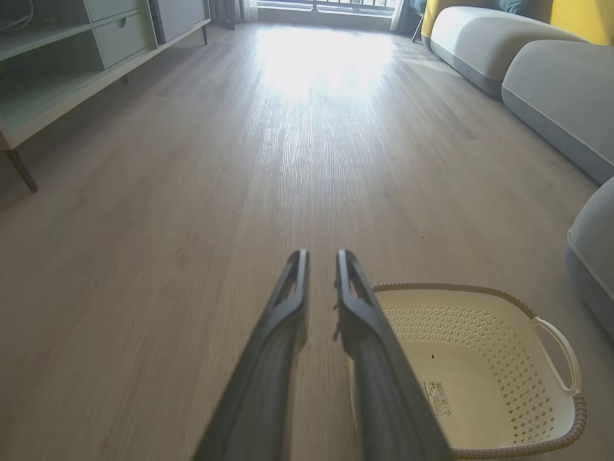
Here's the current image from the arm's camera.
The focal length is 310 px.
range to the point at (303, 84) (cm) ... 165
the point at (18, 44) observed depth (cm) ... 81
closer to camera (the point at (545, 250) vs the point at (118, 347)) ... point at (118, 347)
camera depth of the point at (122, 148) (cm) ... 109
